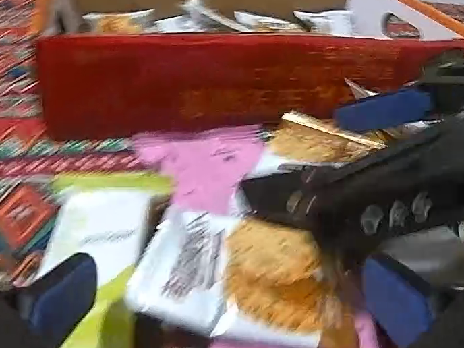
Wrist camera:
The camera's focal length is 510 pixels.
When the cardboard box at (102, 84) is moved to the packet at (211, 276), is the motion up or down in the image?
down
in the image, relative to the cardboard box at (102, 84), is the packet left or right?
right
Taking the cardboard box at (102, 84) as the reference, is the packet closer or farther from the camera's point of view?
closer
